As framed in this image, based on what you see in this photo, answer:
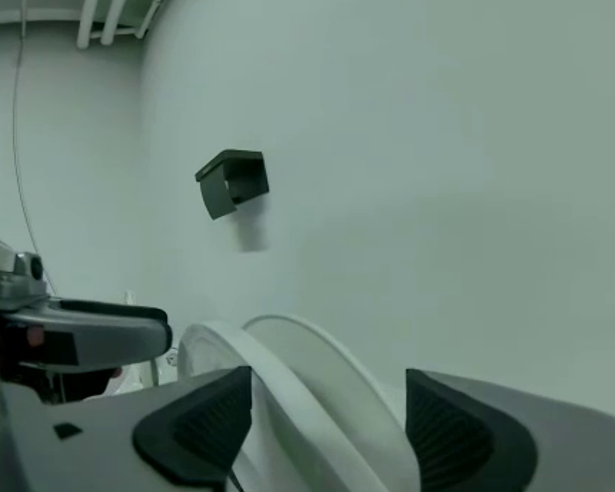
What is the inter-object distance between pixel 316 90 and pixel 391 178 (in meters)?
0.240

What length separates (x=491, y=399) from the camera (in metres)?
0.042

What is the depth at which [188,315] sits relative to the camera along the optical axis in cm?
115.9

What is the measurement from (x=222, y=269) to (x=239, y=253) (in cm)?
14.6

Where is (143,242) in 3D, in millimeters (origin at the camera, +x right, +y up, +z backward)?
(-1044, 39, -1214)

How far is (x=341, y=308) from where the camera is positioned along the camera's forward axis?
45.2cm

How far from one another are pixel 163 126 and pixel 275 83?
847mm

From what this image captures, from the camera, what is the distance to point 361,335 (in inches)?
16.93

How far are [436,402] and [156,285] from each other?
1.562 m

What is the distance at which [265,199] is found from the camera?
0.541 m

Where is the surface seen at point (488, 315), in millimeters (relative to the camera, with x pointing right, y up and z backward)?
(287, -106, -265)

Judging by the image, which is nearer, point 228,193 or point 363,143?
point 363,143

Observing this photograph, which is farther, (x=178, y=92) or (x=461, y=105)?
(x=178, y=92)

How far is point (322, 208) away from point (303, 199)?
0.052 metres

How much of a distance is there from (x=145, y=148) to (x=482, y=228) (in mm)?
1766

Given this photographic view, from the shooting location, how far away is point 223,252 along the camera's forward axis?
72.9 centimetres

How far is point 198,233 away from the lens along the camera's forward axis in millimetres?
840

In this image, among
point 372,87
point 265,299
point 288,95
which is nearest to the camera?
point 372,87

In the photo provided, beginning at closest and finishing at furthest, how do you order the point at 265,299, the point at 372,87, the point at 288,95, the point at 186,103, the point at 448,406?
the point at 448,406 → the point at 372,87 → the point at 288,95 → the point at 265,299 → the point at 186,103

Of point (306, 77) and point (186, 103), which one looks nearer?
point (306, 77)

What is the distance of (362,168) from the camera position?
0.366 metres

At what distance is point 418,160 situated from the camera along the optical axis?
0.304 m

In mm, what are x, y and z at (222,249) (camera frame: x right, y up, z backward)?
(-296, -10, -731)
